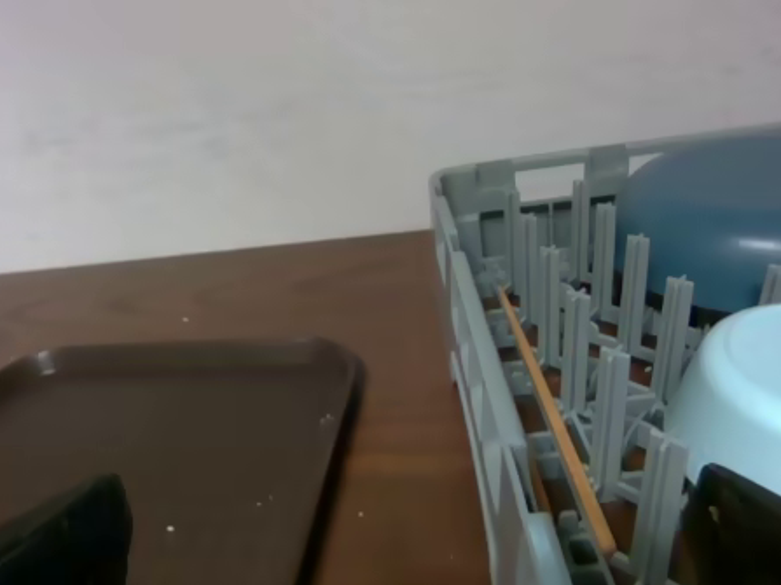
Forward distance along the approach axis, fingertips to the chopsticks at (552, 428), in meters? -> 0.180
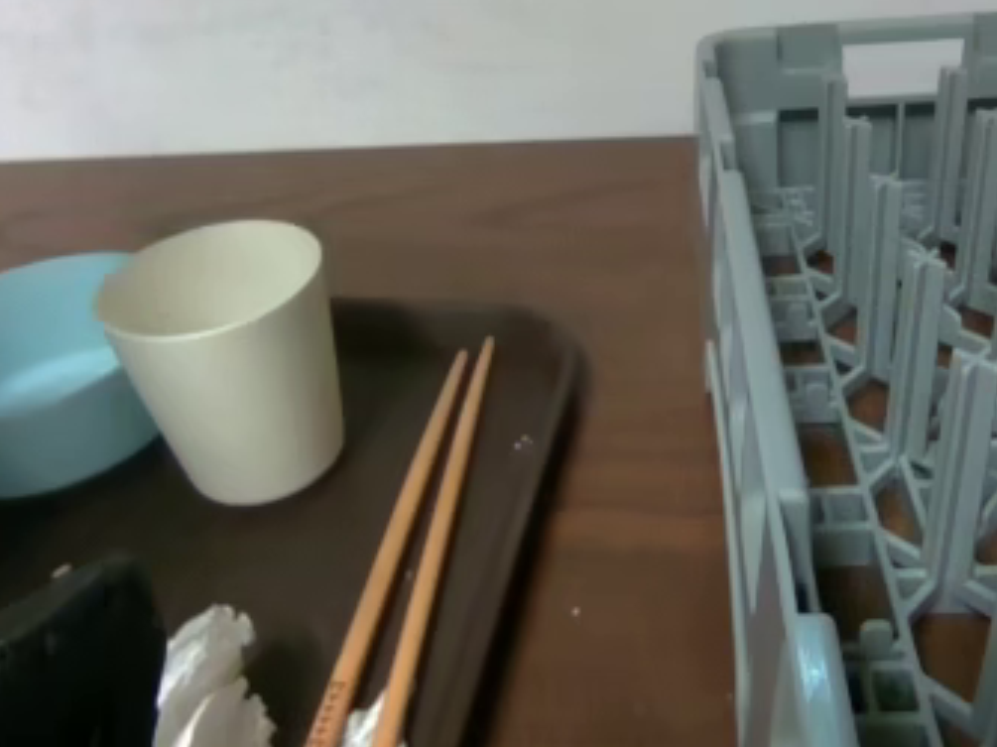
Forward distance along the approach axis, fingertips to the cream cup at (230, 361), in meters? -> 0.193
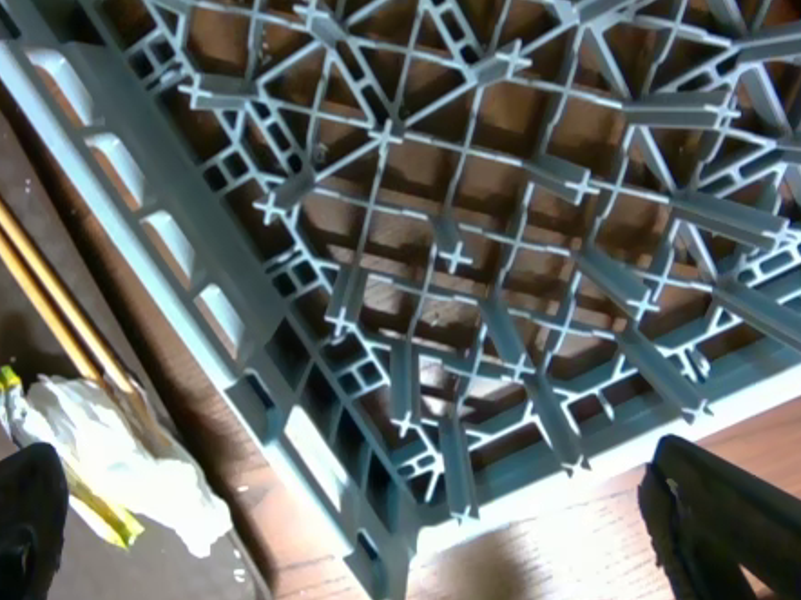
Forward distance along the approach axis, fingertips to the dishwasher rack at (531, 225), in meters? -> 0.223
